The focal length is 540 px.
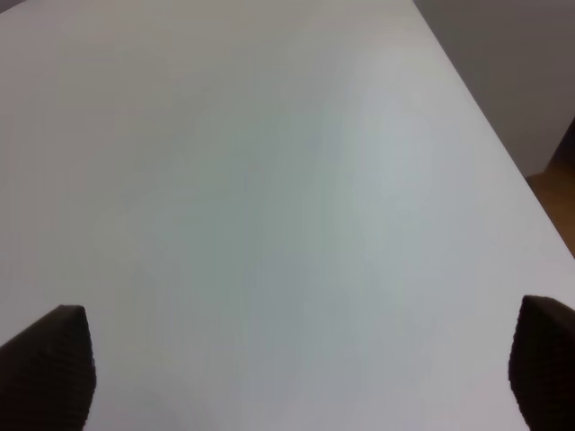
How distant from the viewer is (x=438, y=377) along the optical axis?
0.334 meters

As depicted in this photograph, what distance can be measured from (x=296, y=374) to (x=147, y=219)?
6.53 inches

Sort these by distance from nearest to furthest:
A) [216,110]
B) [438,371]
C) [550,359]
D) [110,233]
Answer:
[550,359], [438,371], [110,233], [216,110]

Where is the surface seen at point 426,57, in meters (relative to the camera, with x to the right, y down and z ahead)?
(0.133, -0.153, 0.515)

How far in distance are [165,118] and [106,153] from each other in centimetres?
6.0

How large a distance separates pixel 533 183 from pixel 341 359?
115.5cm

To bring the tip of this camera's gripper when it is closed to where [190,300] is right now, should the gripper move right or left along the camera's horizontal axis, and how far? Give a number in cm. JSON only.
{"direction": "left", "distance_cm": 7.0}

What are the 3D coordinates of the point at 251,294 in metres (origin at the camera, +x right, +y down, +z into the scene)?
(-0.024, 0.052, 0.373)

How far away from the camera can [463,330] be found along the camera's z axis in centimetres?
35.2

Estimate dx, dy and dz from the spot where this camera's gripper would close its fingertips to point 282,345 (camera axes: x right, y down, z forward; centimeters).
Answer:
(-0.7, 5.1, 23.0)

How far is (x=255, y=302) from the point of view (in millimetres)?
369

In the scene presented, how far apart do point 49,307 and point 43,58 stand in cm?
28.1

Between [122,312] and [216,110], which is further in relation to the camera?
[216,110]

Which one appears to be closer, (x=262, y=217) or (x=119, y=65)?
(x=262, y=217)

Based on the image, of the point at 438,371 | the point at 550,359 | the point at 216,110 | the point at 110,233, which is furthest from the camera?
the point at 216,110

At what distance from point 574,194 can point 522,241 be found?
105.8cm

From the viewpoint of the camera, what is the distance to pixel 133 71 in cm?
51.8

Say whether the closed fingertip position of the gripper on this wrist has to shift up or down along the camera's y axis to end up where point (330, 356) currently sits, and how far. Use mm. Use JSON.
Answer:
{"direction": "down", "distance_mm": 57}

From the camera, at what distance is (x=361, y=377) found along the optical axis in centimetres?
33.6

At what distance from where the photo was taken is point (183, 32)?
0.551 meters

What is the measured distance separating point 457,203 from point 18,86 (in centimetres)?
40.8

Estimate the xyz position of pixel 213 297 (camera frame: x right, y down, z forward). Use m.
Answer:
(-0.050, 0.054, 0.372)

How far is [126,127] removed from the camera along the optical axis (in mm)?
474

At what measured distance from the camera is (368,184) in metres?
0.427

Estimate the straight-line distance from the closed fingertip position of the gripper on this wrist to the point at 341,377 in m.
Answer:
0.229

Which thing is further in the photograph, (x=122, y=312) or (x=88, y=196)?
(x=88, y=196)

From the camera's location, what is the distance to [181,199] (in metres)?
0.424
